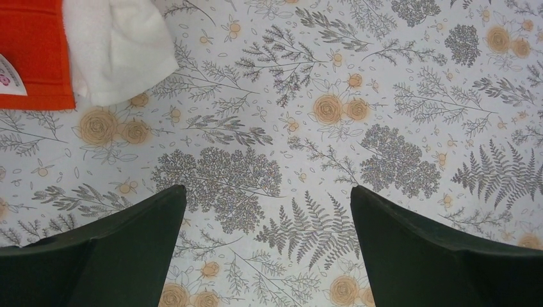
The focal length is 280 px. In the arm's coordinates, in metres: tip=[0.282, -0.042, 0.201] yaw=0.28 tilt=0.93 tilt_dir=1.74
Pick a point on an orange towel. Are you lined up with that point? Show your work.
Orange towel: at (32, 38)
Going straight down, the gripper lands at: (246, 179)
Gap right in the picture ≈ -0.226 m
Gap up in the picture ≈ 0.147 m
Picture right, in the arm's axes = (cos(yaw), sin(yaw)) = (cos(0.28), sin(0.28)) = (0.961, 0.276)
Picture up, in the arm's axes = (-sin(yaw), cos(yaw)) = (-0.276, 0.961)
Move = gap right × picture right + gap up × picture up = -0.226 × (0.961, 0.276) + 0.147 × (-0.276, 0.961) = (-0.258, 0.079) m
Target = tip + move = (0.282, -0.042) + (-0.258, 0.079) = (0.024, 0.037) m
Length of the move = √((-0.258)² + 0.079²) = 0.270 m
Lined up (within 0.02 m)? 0.270 ≥ 0.02, so no
